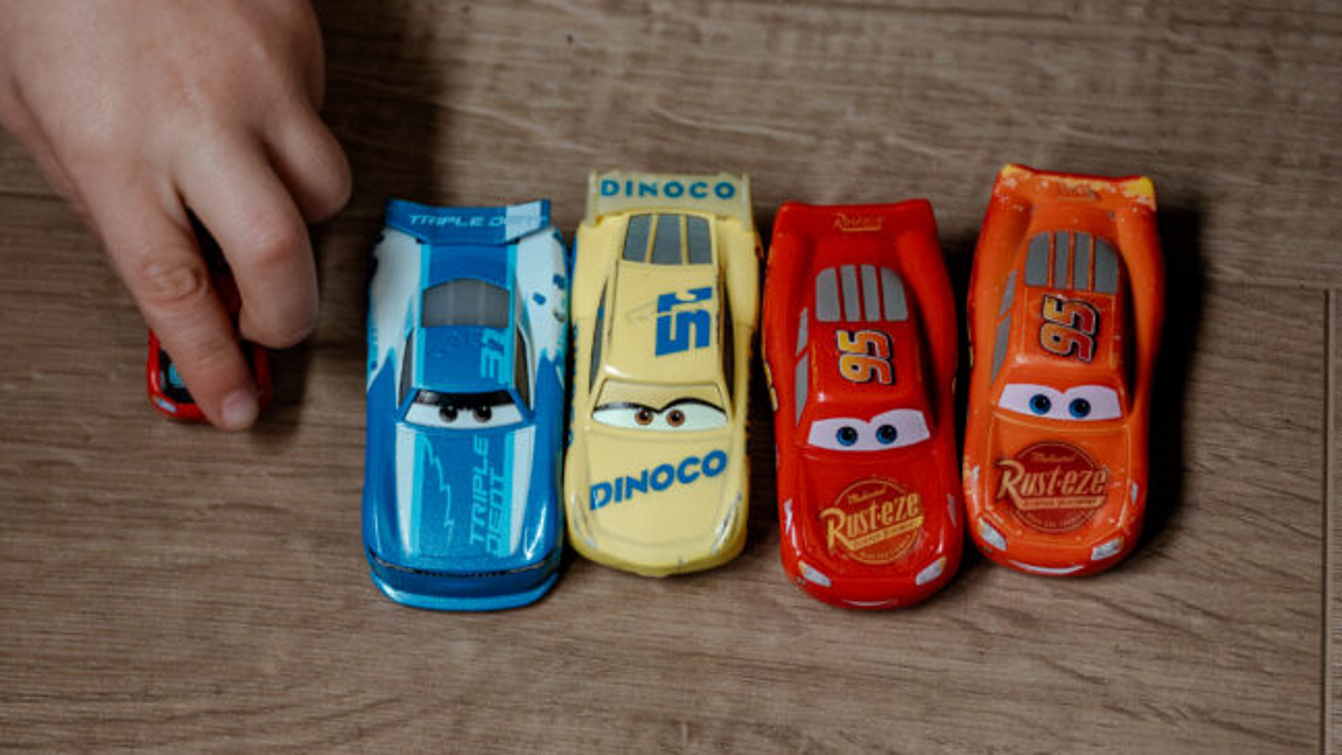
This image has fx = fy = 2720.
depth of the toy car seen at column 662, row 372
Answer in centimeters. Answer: 54.5
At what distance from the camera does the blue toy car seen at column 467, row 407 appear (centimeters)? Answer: 55.0
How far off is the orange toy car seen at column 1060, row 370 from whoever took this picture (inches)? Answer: 21.3
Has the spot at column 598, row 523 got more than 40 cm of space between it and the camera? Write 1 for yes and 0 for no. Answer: 1
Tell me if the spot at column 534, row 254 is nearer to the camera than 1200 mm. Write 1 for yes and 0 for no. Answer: 1
